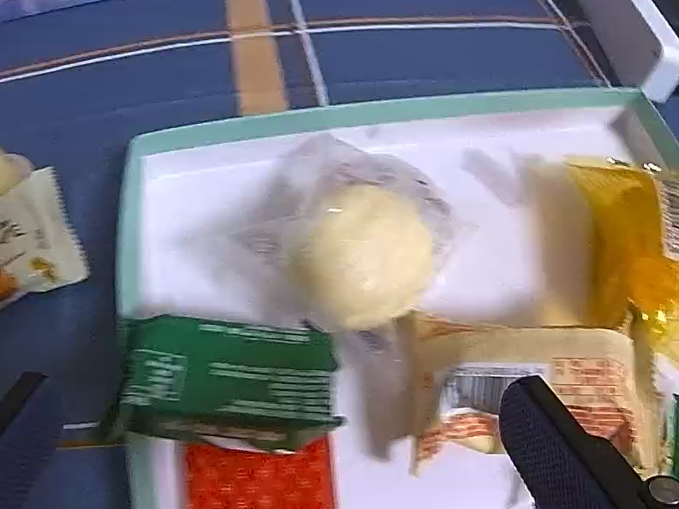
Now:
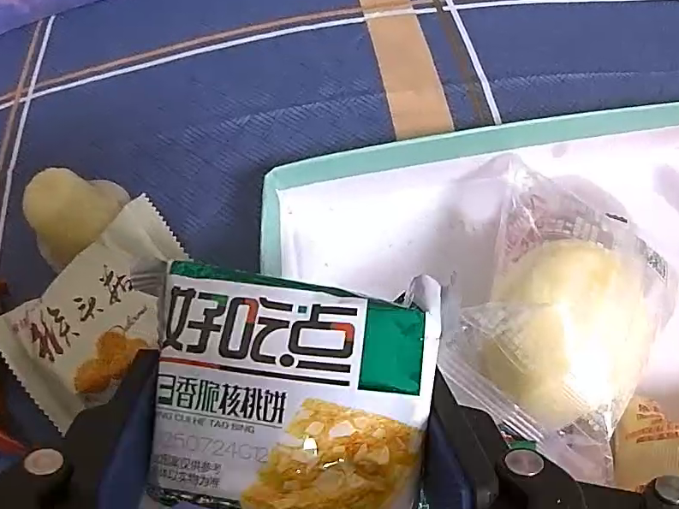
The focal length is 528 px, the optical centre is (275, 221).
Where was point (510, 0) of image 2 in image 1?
[356, 26]
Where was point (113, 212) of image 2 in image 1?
[19, 178]
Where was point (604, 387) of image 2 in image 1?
[387, 296]
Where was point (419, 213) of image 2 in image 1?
[254, 179]
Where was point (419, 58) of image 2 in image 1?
[270, 68]
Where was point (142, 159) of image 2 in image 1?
[44, 139]
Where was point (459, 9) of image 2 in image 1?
[310, 33]
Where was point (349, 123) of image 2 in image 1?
[207, 115]
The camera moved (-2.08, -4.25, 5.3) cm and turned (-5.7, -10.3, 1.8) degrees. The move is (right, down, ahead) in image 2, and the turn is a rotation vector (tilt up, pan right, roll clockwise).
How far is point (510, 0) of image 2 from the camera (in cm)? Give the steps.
Same point in image 1: (356, 26)
Lens distortion: too large to triangulate
Estimated depth ≈ 23.7 cm
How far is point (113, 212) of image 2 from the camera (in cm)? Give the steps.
Same point in image 1: (19, 178)
Lens distortion: too large to triangulate
Estimated depth ≈ 21.3 cm
